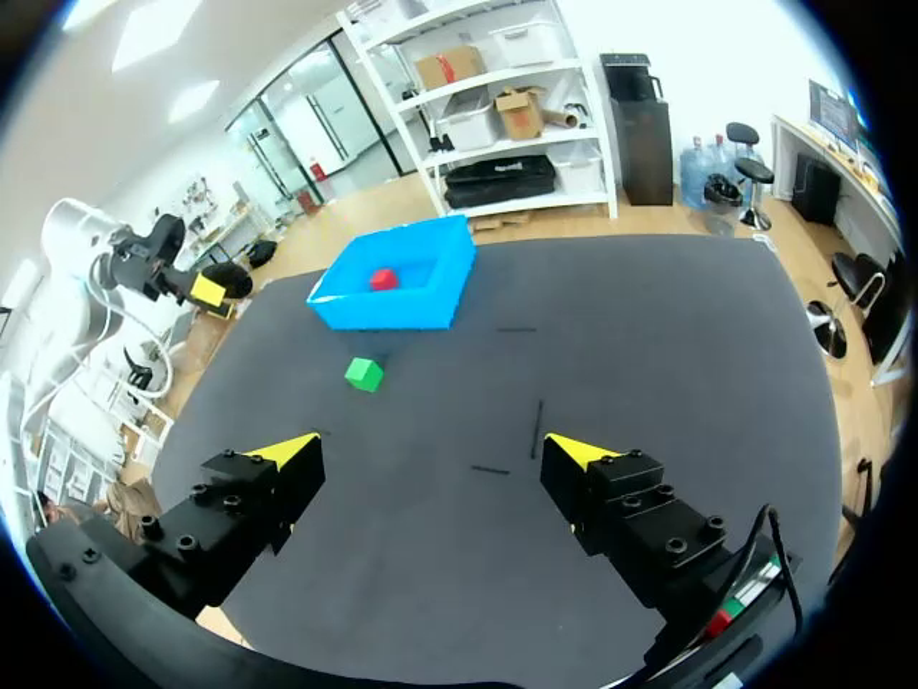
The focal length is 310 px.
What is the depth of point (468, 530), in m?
0.222
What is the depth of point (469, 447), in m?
0.277
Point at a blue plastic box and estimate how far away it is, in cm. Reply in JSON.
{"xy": [428, 251], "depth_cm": 49.1}
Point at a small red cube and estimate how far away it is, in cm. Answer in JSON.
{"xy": [383, 279], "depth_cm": 46.4}
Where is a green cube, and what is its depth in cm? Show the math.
Location: (365, 373)
Edge pixels: (349, 367), (381, 383)
Span in the image = √((381 − 349)² + (383 − 367)²) = 36 px
Actual span ≈ 4.5 cm
Distance from the camera = focal length × actual span / span in the image = 310 × 4.5 / 36 = 38.8 cm
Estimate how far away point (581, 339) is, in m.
0.304
